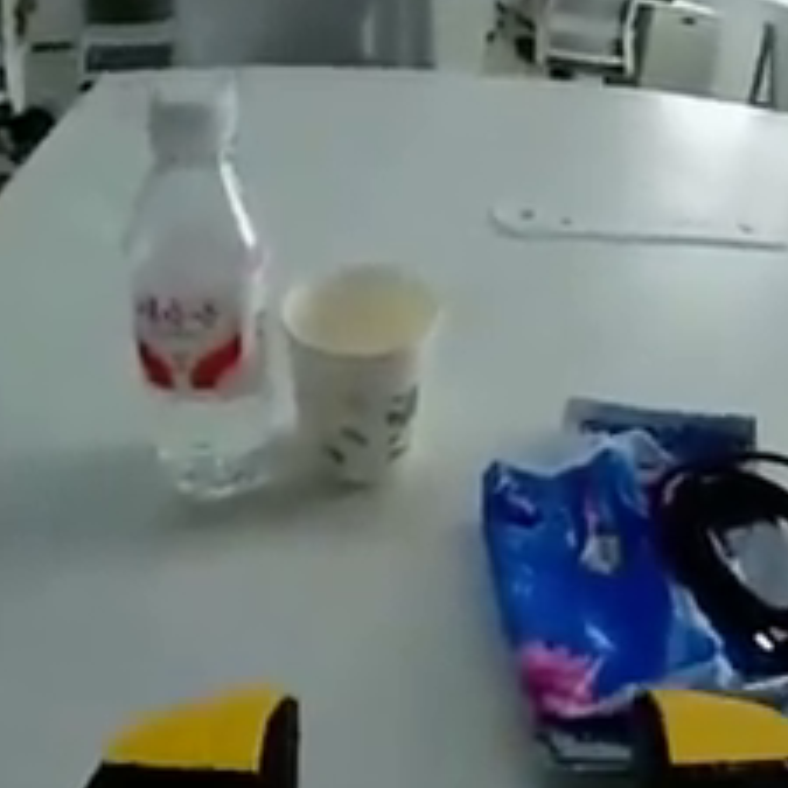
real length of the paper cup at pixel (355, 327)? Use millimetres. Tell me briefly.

Tip to tip, the paper cup at pixel (355, 327) measures about 91 millimetres.

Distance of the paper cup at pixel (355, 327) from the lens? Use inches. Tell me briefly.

The range from the camera to the paper cup at pixel (355, 327) is 12.7 inches.

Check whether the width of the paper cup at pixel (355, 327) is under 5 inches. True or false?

True

